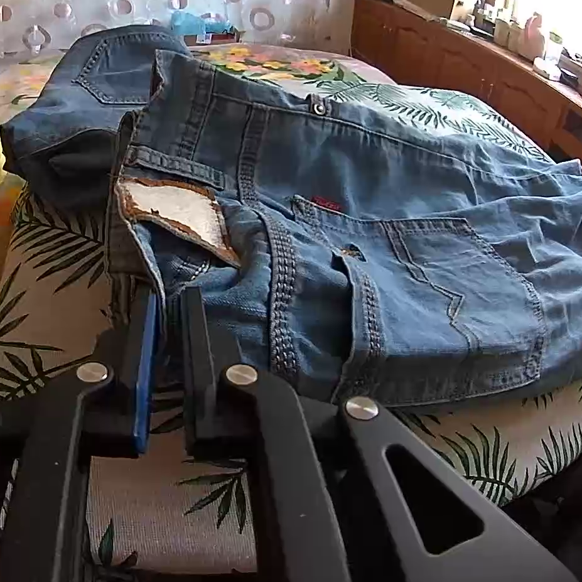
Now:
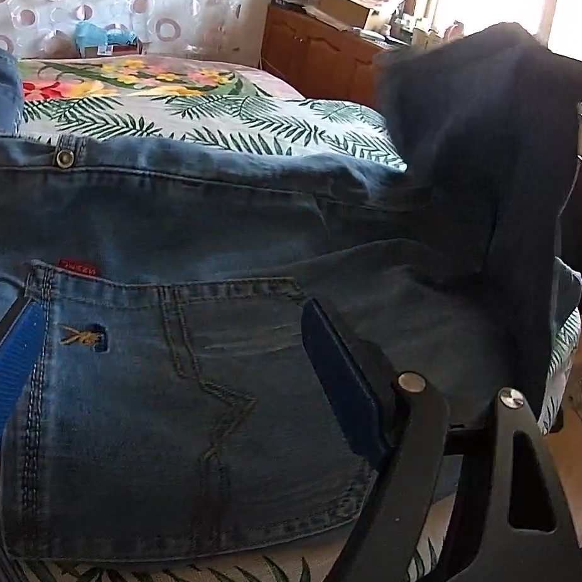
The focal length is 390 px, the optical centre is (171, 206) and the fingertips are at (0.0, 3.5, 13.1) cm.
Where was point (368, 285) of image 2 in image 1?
[510, 228]
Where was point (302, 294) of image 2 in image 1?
[473, 231]
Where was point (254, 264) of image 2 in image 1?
[434, 210]
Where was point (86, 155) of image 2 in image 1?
[331, 108]
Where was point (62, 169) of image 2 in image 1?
[318, 116]
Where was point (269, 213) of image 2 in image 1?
[439, 172]
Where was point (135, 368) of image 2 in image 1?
[388, 274]
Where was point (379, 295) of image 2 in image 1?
[520, 235]
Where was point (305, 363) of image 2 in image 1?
[485, 275]
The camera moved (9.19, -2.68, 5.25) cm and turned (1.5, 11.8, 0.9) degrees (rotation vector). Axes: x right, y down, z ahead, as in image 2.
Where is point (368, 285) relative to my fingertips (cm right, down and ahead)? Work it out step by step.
Match in image 1: (510, 228)
Lens distortion: too large to triangulate
Estimated depth ≈ 20.2 cm
Right of the camera ≈ 11.5 cm
Down from the camera ≈ 4.6 cm
Offset = (right, down, depth) − fingertips = (11.5, 4.6, 20.2) − (0.0, 3.5, 13.1) = (11.5, 1.1, 7.1) cm
Between the fingers? no
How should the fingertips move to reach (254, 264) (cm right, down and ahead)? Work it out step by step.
Match in image 1: (434, 210)
Lens distortion: too large to triangulate
Estimated depth ≈ 21.1 cm
Right of the camera = (x − centre x) × depth / focal length = (254 − 171) × 21.1 / 390 = 4.5 cm
Down from the camera = (y − centre y) × depth / focal length = (264 − 206) × 21.1 / 390 = 3.1 cm
Offset = (right, down, depth) − fingertips = (4.5, 3.1, 21.1) − (0.0, 3.5, 13.1) = (4.5, -0.4, 8.0) cm
Between the fingers? no
